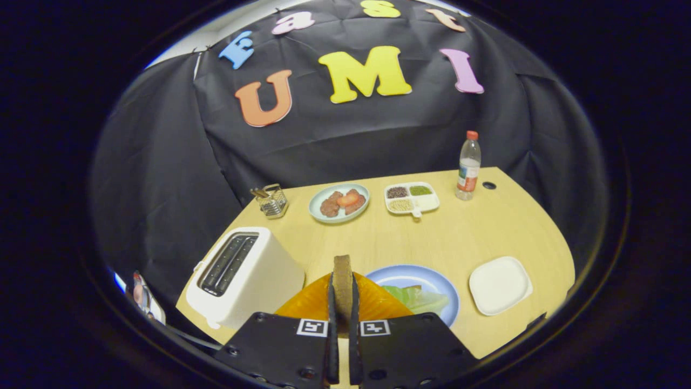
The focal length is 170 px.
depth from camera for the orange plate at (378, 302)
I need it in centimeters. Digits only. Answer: 8.8
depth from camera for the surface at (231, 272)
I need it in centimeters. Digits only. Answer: 18.7
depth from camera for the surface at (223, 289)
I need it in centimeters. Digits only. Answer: 15.4
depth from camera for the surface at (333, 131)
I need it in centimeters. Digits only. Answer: 72.1
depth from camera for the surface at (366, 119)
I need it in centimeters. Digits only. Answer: 68.0
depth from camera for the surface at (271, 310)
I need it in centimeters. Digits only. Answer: 19.3
